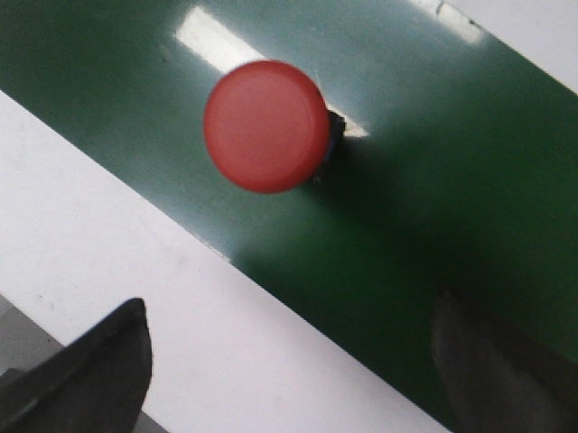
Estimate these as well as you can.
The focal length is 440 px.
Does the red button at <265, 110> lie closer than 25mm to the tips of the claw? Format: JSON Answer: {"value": false}
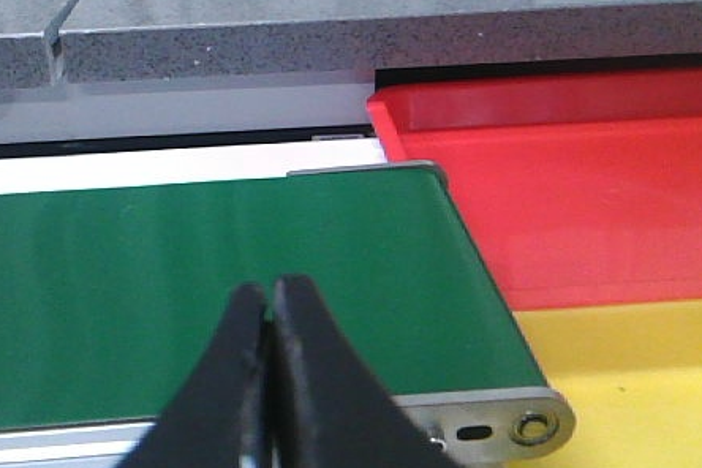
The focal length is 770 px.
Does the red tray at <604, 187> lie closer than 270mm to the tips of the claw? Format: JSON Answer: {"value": false}
